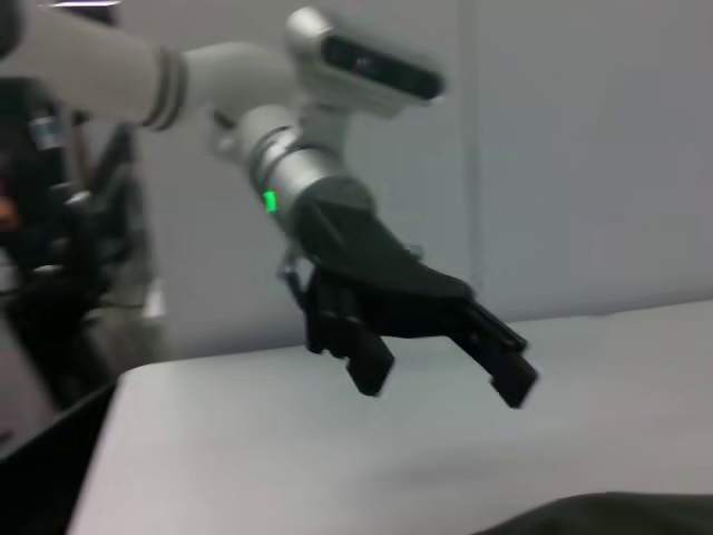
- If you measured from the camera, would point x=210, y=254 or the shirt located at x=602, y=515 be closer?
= shirt located at x=602, y=515
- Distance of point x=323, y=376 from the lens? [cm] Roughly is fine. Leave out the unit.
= 72
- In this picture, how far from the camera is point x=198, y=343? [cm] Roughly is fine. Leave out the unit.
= 82
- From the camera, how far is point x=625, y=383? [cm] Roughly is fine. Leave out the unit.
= 66
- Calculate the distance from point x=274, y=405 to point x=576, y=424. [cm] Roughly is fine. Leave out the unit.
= 28
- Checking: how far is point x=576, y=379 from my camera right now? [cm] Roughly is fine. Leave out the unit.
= 67
